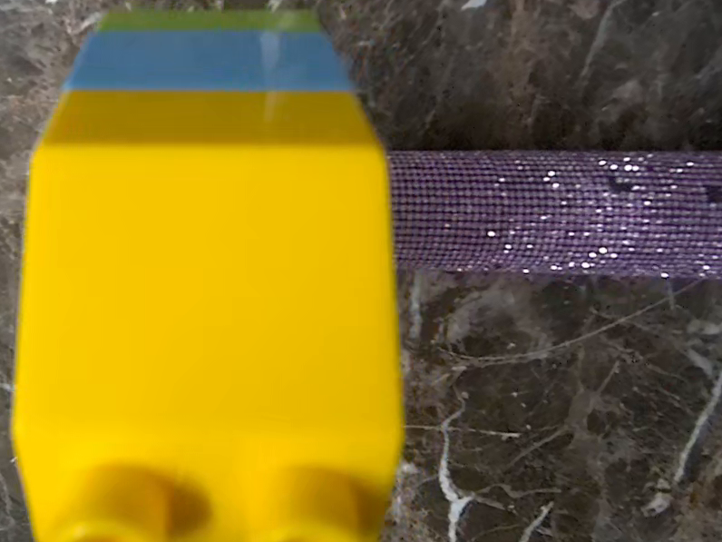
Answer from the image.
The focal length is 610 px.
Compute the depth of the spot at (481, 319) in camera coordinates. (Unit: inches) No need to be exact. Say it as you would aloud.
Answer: Eleven inches
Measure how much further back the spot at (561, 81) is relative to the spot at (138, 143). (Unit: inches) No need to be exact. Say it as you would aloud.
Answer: Seven inches
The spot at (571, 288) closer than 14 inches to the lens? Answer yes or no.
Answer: Yes
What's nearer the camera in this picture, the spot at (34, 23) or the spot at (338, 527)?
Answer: The spot at (338, 527)
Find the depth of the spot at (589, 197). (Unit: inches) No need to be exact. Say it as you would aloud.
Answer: Eight inches
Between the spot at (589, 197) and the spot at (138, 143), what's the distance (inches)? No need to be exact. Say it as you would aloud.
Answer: Seven inches
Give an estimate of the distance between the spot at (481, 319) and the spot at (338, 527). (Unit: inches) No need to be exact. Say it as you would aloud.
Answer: Nine inches
